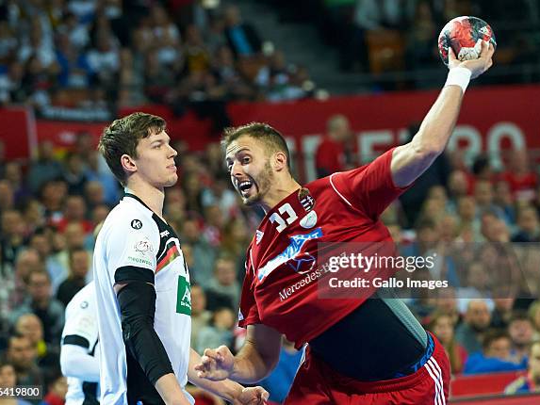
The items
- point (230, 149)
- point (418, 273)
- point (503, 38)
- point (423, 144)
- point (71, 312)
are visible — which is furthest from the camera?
point (503, 38)

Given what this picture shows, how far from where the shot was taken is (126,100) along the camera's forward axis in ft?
87.6

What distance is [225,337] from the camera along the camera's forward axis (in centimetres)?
1762

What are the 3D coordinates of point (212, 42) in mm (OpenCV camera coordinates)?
(-904, -2512, 31092)

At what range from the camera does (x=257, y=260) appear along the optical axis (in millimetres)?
9664

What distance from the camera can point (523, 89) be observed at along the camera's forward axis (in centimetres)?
2821

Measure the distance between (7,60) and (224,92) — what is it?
307 centimetres

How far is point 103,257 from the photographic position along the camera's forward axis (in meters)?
8.90

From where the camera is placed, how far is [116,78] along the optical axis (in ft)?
90.6

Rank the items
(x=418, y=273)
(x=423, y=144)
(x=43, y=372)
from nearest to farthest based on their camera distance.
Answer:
(x=423, y=144) → (x=43, y=372) → (x=418, y=273)

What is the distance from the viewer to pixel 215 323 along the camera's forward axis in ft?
59.5

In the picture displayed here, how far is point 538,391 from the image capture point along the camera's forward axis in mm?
15145

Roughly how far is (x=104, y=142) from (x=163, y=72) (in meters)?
19.1

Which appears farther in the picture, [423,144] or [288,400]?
[288,400]

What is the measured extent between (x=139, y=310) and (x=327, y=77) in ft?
76.4

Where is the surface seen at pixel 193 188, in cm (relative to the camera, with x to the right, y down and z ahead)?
(-90, -16, 2334)

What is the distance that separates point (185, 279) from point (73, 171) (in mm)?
14239

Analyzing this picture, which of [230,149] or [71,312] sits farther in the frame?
[71,312]

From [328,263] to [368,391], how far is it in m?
0.64

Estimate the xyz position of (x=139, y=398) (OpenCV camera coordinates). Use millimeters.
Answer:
(-583, 875, 8803)

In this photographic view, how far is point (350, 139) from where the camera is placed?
26127mm

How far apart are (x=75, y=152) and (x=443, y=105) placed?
1572cm

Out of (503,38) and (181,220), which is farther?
(503,38)
